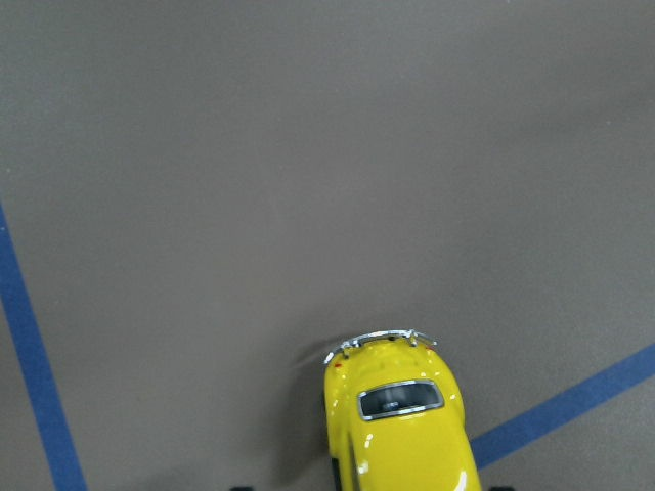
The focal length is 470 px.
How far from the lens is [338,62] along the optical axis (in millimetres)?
224

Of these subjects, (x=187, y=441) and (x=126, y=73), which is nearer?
(x=187, y=441)

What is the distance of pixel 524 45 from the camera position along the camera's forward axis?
22.9cm

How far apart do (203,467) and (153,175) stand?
0.393 ft

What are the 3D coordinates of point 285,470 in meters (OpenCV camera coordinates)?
(-0.015, 0.082, 0.170)

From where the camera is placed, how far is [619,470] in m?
0.170

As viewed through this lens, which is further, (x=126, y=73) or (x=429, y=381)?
(x=126, y=73)

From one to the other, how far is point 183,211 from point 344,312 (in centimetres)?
8.0

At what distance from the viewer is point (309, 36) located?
228mm

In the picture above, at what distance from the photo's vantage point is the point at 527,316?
0.618ft

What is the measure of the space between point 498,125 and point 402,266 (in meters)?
0.082

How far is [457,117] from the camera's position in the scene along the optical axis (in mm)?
216

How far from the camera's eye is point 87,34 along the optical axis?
0.742 feet

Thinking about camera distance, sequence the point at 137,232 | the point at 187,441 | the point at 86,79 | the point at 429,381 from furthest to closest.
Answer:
the point at 86,79, the point at 137,232, the point at 187,441, the point at 429,381

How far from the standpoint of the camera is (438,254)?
19.6 centimetres

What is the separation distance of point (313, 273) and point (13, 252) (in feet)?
0.404

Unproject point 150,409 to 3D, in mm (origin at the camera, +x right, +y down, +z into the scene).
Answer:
(-66, 62, 175)

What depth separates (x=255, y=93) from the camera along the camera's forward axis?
218 millimetres

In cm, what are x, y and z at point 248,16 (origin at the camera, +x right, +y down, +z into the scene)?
(-3.9, -11.1, 23.1)

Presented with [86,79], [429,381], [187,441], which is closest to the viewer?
[429,381]

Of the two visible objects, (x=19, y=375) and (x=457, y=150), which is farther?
(x=457, y=150)

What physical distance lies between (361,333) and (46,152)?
0.518ft

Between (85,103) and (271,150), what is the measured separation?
89mm
